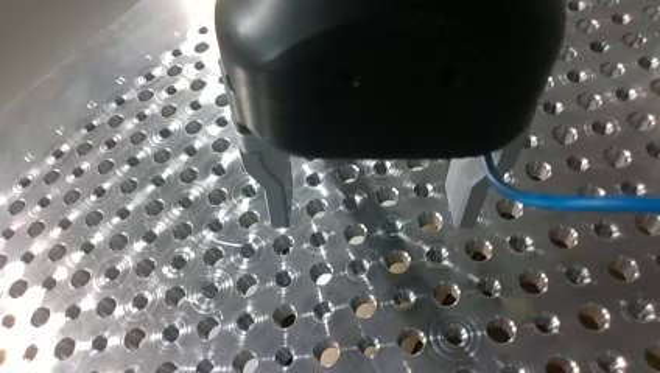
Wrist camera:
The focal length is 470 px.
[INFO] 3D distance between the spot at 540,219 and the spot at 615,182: 3.0 cm.
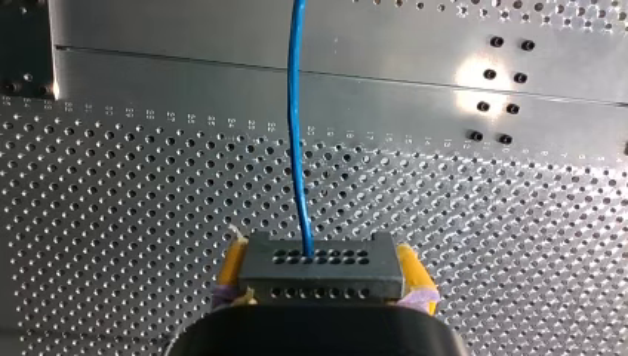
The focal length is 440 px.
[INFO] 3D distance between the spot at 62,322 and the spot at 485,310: 48.9 cm.
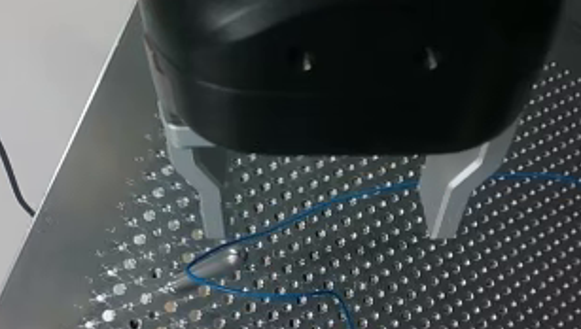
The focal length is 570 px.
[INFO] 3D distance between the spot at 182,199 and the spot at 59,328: 13.0 cm.
